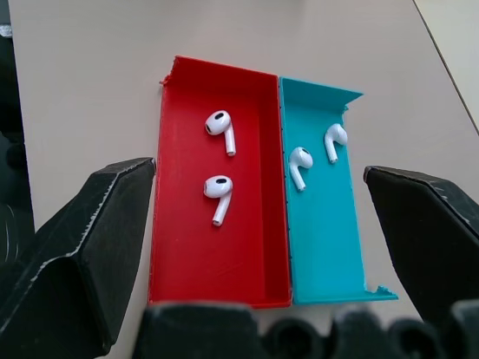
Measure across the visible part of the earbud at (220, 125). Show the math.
Physical span ≈ 2.4 cm
Edges: (211, 115), (234, 142)
Span in pixels = √((234 − 211)² + (142 − 115)²) = 35 px
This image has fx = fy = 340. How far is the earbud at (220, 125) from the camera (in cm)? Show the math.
Depth = focal length × physical span ÷ span in pixels = 340 × 2.4 ÷ 35 = 23.3 cm
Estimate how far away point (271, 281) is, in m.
0.204
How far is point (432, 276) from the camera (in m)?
0.073
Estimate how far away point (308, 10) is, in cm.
32.2
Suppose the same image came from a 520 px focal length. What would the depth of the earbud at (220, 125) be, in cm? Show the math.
Depth = focal length × physical span ÷ span in pixels = 520 × 2.4 ÷ 35 = 35.7 cm
